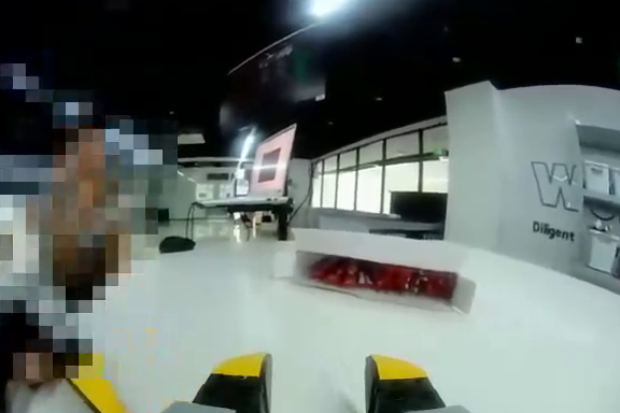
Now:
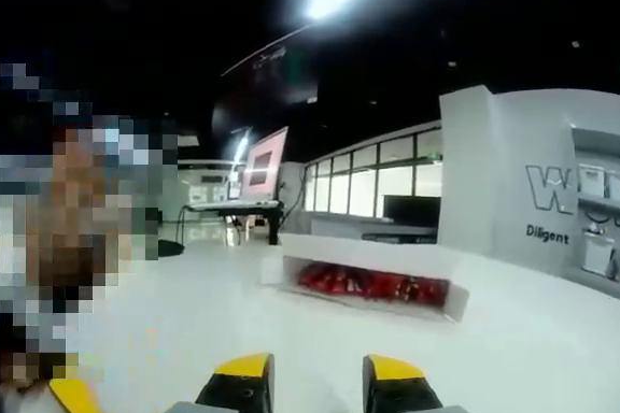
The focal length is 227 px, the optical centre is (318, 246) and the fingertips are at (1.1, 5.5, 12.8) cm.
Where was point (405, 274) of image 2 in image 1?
[415, 267]
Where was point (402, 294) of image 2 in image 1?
[411, 286]
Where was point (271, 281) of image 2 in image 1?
[284, 274]
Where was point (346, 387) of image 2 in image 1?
[350, 382]
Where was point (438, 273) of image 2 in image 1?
[447, 266]
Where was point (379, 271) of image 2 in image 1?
[390, 264]
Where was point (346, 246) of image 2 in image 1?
[352, 241]
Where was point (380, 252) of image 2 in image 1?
[388, 246]
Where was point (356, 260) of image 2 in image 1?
[366, 254]
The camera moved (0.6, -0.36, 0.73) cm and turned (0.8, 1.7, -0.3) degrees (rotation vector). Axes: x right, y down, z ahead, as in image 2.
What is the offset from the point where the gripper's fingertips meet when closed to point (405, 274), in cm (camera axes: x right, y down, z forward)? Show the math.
Match in image 1: (415, 267)
Lens distortion: small
With the camera's turn undone = (415, 267) rotated by (-0.8, -1.7, 0.3) degrees = (407, 270)
Parallax in y = 270 - 274 = -4 px, too small to triangulate
Depth by eye: about 27.8 cm
Right of the camera: about 11.3 cm
Down from the camera: about 3.6 cm
From the fingertips = (right, down, depth) - fingertips = (11.3, 3.6, 27.8) - (1.1, 5.5, 12.8) = (10.2, -1.9, 15.0) cm
If I closed now, would that point be between the fingertips? no
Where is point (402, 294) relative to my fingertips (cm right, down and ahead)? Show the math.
Match in image 1: (411, 286)
Lens distortion: small
With the camera's turn undone = (411, 286) rotated by (-0.8, -1.7, 0.3) degrees = (403, 289)
Parallax in y = 289 - 294 = -5 px, too small to triangulate
Depth by eye: about 29.5 cm
Right of the camera: about 11.5 cm
Down from the camera: about 6.7 cm
From the fingertips = (right, down, depth) - fingertips = (11.5, 6.7, 29.5) - (1.1, 5.5, 12.8) = (10.4, 1.2, 16.7) cm
If I closed now, would that point be between the fingertips? no
